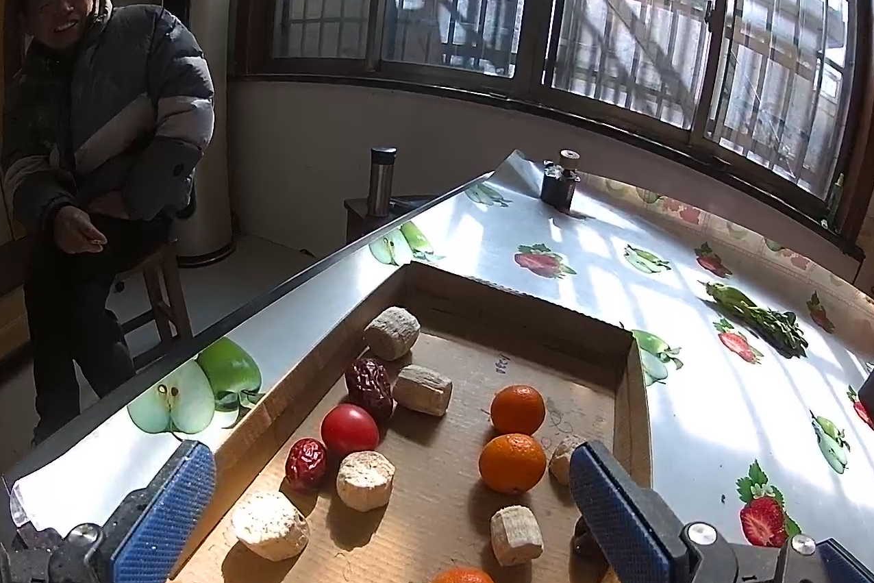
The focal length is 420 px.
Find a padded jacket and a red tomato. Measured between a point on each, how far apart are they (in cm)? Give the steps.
Padded jacket: at (92, 118), depth: about 63.8 cm
Red tomato: at (351, 431), depth: about 21.4 cm
Gap in the image plane: about 77.0 cm
Depth gap = 63.8 - 21.4 = 42.4 cm
Straight-line distance = sqrt(gap in the image plane^2 + depth gap^2) = sqrt(77.0^2 + 42.4^2) = 87.9 cm
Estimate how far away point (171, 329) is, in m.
1.328
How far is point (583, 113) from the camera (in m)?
1.208
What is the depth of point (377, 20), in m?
1.354
